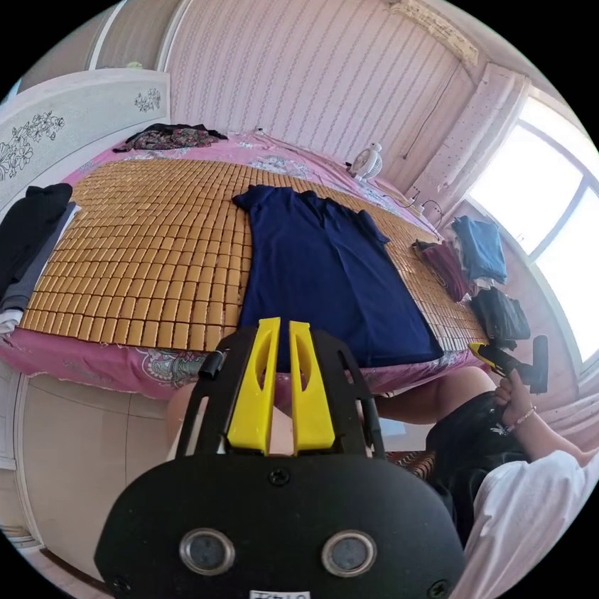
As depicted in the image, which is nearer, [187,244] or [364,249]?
[187,244]

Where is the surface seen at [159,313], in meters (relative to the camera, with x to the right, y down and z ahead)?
(-0.262, 0.020, 0.318)

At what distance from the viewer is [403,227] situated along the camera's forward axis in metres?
1.17

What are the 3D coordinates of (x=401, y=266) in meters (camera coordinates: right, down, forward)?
(0.427, -0.142, 0.777)

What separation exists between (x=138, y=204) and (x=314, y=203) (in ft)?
2.24

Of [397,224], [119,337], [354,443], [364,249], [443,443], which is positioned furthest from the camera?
[397,224]

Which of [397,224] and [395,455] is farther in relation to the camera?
[397,224]

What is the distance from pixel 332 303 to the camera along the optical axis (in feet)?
1.59

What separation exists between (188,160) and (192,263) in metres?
0.85

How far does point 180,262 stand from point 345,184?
1310mm

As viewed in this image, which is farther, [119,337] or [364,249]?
[364,249]

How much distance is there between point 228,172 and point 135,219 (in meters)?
0.54

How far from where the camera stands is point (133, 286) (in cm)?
32.5

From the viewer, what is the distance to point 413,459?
0.39 m

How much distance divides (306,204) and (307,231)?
22.3cm

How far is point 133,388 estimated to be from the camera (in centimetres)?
35.8

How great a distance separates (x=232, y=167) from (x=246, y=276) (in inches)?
30.75

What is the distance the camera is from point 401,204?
1.61m

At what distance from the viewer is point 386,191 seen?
1.77 m

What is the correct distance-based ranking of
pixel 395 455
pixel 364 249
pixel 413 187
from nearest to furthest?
pixel 395 455 → pixel 364 249 → pixel 413 187

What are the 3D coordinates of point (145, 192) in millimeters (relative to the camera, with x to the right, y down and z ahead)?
(-545, -405, 537)

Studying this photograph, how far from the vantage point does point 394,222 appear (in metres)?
1.16

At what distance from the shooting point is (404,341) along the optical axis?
1.637 feet
